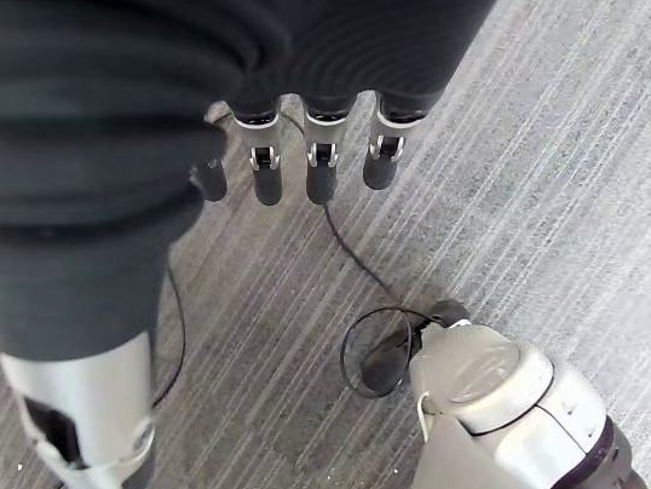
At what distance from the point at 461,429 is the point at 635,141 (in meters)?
0.50

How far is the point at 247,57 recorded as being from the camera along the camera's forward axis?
2.49 inches

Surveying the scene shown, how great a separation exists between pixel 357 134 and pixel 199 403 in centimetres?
47.5

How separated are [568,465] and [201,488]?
0.53 metres

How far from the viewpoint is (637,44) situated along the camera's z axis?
0.55 m

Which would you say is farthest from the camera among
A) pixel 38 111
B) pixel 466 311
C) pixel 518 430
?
pixel 466 311

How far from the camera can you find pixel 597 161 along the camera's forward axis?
553mm

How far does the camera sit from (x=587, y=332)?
551mm

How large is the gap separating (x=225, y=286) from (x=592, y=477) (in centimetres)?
46.2

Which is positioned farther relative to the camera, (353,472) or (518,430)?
(353,472)

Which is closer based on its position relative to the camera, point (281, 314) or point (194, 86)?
point (194, 86)

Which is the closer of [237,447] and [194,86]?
[194,86]

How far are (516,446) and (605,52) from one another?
0.55m

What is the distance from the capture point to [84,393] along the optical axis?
0.193 ft

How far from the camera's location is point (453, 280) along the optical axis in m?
0.56

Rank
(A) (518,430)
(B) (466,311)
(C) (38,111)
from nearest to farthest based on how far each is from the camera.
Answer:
1. (C) (38,111)
2. (A) (518,430)
3. (B) (466,311)

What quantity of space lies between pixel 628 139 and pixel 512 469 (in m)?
0.50

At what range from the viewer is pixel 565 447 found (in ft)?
0.83

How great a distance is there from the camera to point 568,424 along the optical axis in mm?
256

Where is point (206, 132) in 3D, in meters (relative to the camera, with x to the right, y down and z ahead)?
(-0.019, -0.017, 0.059)

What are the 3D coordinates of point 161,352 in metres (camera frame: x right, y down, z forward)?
(-0.259, 0.172, 0.579)

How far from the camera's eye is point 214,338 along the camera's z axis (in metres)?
0.57

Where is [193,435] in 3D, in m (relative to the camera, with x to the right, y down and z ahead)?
(-0.207, 0.298, 0.573)
